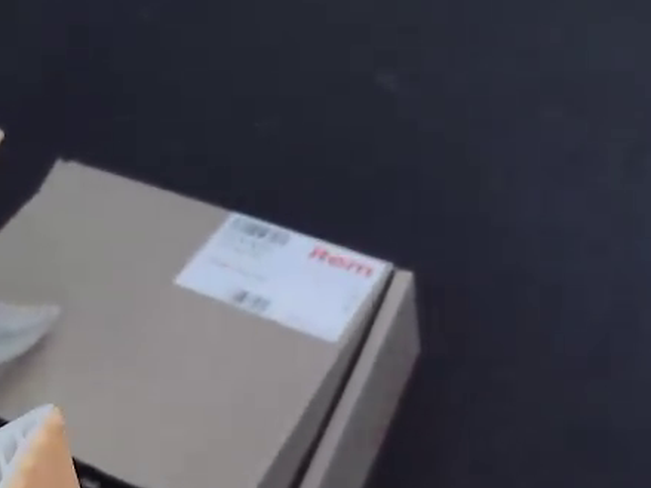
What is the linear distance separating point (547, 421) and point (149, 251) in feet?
0.648

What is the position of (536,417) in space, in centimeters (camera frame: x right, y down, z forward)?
(9.9, 8.1, 36.8)

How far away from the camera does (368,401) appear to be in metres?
0.317

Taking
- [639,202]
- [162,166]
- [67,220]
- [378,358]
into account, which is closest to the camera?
[378,358]

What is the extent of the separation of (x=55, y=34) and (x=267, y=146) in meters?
0.211

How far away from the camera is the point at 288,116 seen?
47.4cm

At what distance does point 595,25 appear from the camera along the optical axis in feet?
1.567

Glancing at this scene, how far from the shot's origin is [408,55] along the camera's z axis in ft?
1.587

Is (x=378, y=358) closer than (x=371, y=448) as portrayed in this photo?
Yes

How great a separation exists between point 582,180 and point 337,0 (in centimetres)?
20.3

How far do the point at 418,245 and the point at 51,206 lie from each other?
187mm

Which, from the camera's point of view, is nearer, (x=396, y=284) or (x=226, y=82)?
(x=396, y=284)

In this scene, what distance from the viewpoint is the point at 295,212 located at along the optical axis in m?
0.441

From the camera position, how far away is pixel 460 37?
48.5 centimetres

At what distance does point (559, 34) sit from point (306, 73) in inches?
6.28

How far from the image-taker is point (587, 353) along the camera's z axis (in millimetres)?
378

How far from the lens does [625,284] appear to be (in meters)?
0.393

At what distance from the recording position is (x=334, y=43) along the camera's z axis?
49.7 cm

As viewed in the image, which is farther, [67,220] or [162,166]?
[162,166]

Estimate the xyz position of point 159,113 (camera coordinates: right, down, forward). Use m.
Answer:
(-0.103, -0.082, 0.491)

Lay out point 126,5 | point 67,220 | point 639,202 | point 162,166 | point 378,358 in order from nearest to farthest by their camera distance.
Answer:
point 378,358 → point 67,220 → point 639,202 → point 162,166 → point 126,5

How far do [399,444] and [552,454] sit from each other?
0.072 metres

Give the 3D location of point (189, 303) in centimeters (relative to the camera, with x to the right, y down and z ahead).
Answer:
(-5.4, 2.3, 32.2)
